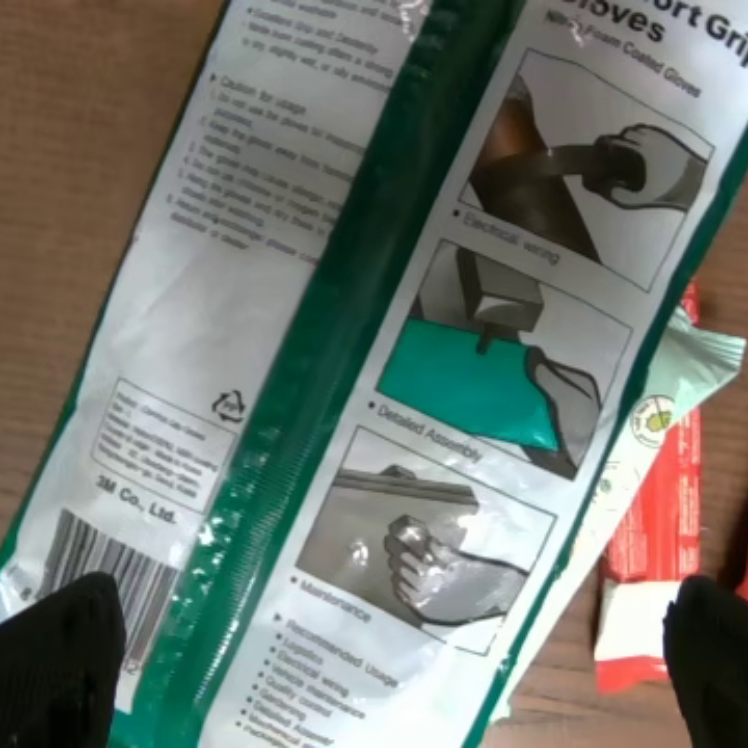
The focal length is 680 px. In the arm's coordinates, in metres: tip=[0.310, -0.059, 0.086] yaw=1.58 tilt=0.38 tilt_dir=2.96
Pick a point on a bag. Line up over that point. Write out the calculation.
Bag: pixel (327, 520)
Going straight down, the gripper lands at: (365, 503)
Offset right in the image ~ -0.009 m
Offset up in the image ~ -0.005 m
Image right, in the arm's axes = (cos(yaw), sin(yaw)) = (cos(1.58), sin(1.58)) = (-0.009, 1.000)
Image up, in the arm's axes = (-sin(yaw), cos(yaw)) = (-1.000, -0.009)
Move = offset right * image right + offset up * image up = -0.009 * (-0.009, 1.000) + (-0.005) * (-1.000, -0.009) = (0.005, -0.009) m
Target = tip + move = (0.310, -0.059) + (0.005, -0.009) = (0.315, -0.068) m
Distance to move = sqrt(0.005**2 + (-0.009)**2) = 0.010 m
Lined up before the move (within 0.02 m)? 0.010 < 0.02, so yes
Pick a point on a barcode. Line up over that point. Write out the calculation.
Barcode: pixel (86, 551)
Going straight down, the gripper lands at: (365, 503)
Offset right in the image ~ -0.069 m
Offset up in the image ~ -0.016 m
Image right, in the arm's axes = (cos(yaw), sin(yaw)) = (cos(1.58), sin(1.58)) = (-0.009, 1.000)
Image up, in the arm's axes = (-sin(yaw), cos(yaw)) = (-1.000, -0.009)
Move = offset right * image right + offset up * image up = -0.069 * (-0.009, 1.000) + (-0.016) * (-1.000, -0.009) = (0.017, -0.069) m
Target = tip + move = (0.310, -0.059) + (0.017, -0.069) = (0.327, -0.128) m
Distance to move = sqrt(0.017**2 + (-0.069)**2) = 0.071 m
Lined up before the move (within 0.02 m)? 0.071 >= 0.02, so no
